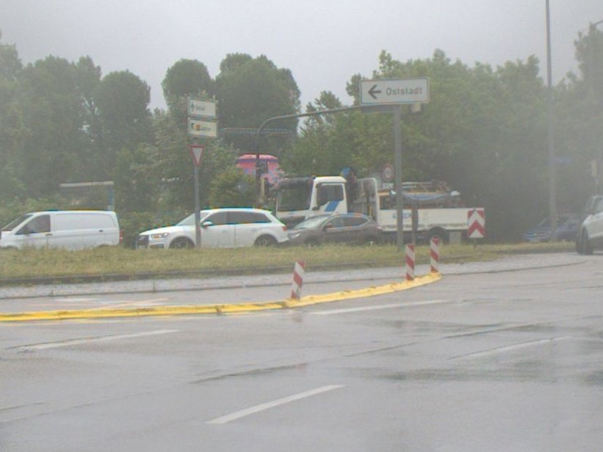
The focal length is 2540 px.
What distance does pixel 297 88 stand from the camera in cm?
4587

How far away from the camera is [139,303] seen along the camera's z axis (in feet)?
102

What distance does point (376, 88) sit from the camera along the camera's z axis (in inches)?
1792

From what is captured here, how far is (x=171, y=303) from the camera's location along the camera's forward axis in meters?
31.1

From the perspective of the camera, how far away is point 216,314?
29.0m

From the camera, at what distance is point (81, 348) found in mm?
23224

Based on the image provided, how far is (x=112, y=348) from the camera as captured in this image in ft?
77.1

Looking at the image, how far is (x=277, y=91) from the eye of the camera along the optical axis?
4571 cm

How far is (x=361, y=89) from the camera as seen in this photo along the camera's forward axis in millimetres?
45833
